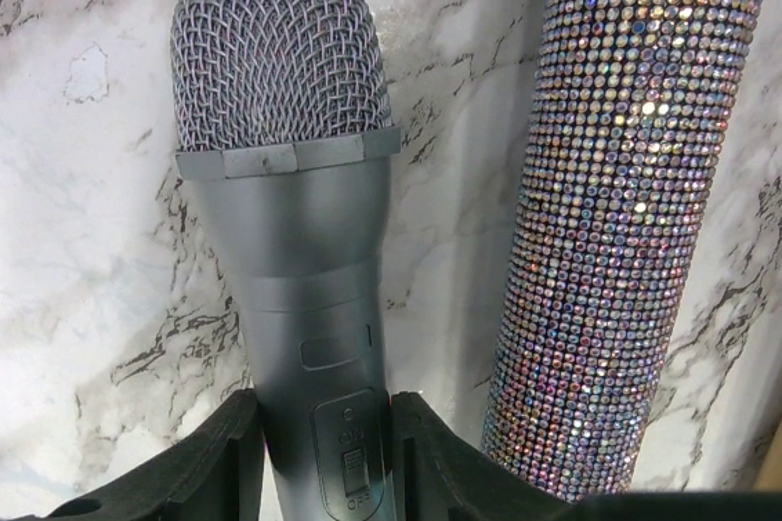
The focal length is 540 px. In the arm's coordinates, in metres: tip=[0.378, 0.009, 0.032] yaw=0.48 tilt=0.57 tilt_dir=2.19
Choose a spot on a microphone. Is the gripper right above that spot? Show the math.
Microphone: pixel (289, 138)
Spot straight below the gripper: (331, 406)
Offset right in the picture ≈ -0.003 m
Offset up in the picture ≈ 0.068 m
Picture right, in the arm's axes = (cos(yaw), sin(yaw)) = (cos(0.48), sin(0.48)) = (0.887, 0.462)
Picture up, in the arm's axes = (-sin(yaw), cos(yaw)) = (-0.462, 0.887)
Move = offset right × picture right + offset up × picture up = -0.003 × (0.887, 0.462) + 0.068 × (-0.462, 0.887) = (-0.034, 0.059) m
New position = tip + move = (0.378, 0.009) + (-0.034, 0.059) = (0.344, 0.068) m
Length of the move = √((-0.034)² + 0.059²) = 0.068 m
Lined up (within 0.02 m)? 0.068 ≥ 0.02, so no
